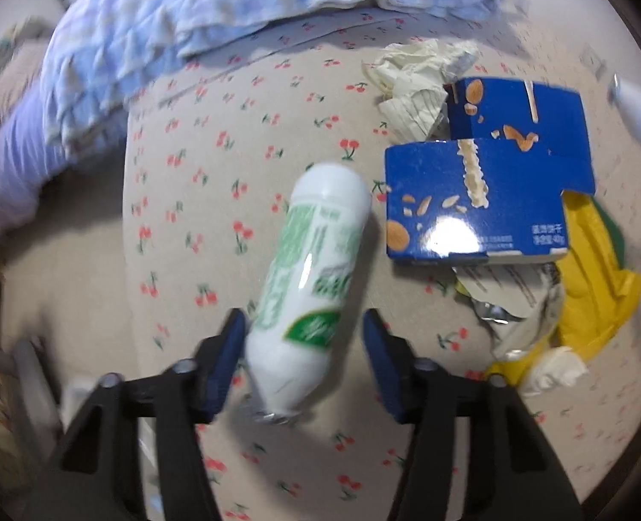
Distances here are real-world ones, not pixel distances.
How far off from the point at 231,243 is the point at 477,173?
14.5 centimetres

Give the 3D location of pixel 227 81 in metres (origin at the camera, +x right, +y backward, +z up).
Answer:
(-0.087, -0.198, 0.171)

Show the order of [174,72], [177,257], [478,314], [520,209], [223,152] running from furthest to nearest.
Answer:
[174,72] → [223,152] → [177,257] → [478,314] → [520,209]

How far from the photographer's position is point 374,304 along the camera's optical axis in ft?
0.462

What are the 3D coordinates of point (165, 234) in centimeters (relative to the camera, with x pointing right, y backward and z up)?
(-10.8, -16.0, 1.8)

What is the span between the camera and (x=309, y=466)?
0.382 feet

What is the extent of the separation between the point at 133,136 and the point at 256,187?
164 mm

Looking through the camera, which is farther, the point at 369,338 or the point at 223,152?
the point at 223,152

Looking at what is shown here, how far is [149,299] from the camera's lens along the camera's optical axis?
0.483 ft

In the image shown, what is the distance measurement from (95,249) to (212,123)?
0.617 metres

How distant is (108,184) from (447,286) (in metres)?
0.852

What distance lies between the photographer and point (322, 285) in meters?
0.103

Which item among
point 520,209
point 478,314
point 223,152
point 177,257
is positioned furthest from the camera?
point 223,152

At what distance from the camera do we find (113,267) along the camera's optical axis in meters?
0.496

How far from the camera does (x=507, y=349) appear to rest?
117 millimetres

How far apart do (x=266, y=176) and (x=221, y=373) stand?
0.419 feet

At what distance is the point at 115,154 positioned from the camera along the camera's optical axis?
22.81 inches

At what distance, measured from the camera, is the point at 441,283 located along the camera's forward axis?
14.1cm

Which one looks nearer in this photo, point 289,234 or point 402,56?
point 289,234

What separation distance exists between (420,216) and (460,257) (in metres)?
0.028

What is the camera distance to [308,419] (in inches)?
4.93

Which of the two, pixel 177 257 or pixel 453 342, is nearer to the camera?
pixel 453 342

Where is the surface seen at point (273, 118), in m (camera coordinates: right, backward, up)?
(-0.035, -0.180, 0.110)
